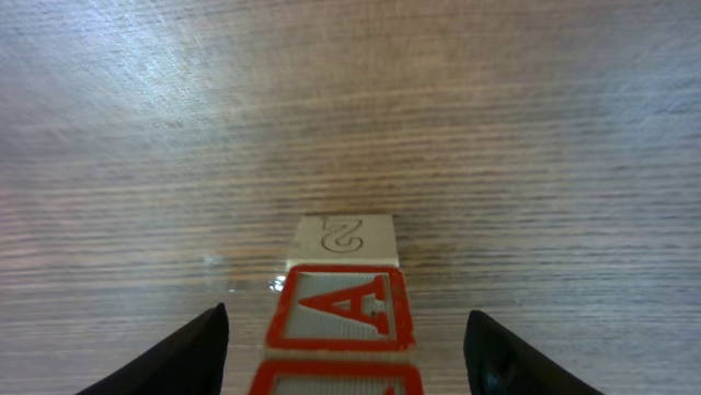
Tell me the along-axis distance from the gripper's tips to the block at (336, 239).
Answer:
Approximately 0.8 inches.
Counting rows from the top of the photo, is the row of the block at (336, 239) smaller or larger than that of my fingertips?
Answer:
Smaller.
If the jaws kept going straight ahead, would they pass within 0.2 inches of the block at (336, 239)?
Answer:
no
